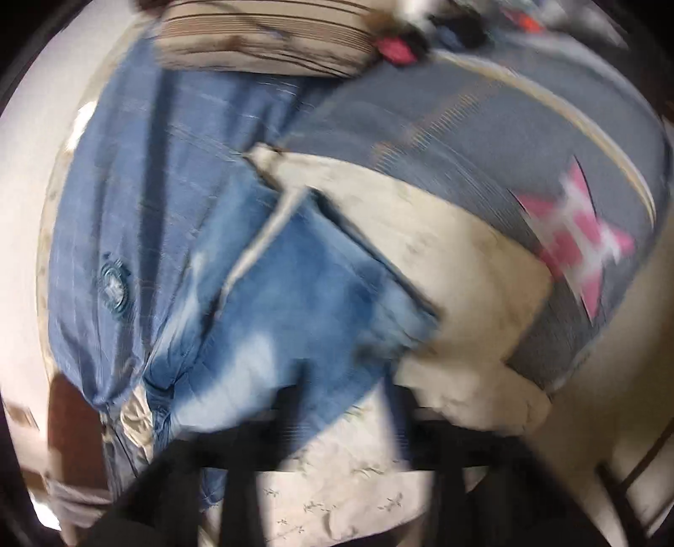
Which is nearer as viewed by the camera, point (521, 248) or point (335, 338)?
point (521, 248)

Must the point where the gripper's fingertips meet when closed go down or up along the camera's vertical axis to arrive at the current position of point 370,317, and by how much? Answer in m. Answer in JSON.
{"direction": "up", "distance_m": 0.023}

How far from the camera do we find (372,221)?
0.565 ft

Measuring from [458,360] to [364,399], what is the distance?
0.062 metres

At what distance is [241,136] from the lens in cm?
35.1

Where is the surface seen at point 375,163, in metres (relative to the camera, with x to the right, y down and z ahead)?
(0.027, -0.103, 0.182)

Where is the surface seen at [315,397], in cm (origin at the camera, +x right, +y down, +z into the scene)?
(-1.7, 6.8, 16.3)

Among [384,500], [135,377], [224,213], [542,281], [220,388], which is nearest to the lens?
[542,281]

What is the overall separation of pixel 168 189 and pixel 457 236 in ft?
1.584

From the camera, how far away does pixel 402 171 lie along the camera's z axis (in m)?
0.164

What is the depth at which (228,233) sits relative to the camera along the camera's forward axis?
28.5 cm

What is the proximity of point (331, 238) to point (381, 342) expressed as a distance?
7.8 cm

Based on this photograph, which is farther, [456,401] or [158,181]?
[158,181]

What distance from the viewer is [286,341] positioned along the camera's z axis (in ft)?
0.625

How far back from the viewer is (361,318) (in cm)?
15.4

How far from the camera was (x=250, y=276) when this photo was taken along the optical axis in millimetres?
231

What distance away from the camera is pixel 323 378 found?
6.46 inches

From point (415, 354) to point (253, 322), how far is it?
142mm

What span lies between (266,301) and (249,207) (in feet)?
0.382

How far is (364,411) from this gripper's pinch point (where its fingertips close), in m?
0.044

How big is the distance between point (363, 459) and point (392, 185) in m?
0.187

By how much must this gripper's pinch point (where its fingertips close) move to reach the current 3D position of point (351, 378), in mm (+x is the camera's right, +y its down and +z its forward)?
(5, 14, 24)

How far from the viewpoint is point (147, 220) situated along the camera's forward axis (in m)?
0.372

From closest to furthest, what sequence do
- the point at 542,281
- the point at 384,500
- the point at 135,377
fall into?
the point at 542,281
the point at 384,500
the point at 135,377

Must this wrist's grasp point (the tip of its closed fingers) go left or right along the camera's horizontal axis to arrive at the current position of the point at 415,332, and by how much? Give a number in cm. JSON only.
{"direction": "right", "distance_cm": 3.6}

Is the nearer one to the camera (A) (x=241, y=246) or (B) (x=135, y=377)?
(A) (x=241, y=246)

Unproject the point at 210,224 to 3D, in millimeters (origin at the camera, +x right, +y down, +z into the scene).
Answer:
(-197, -107, 344)
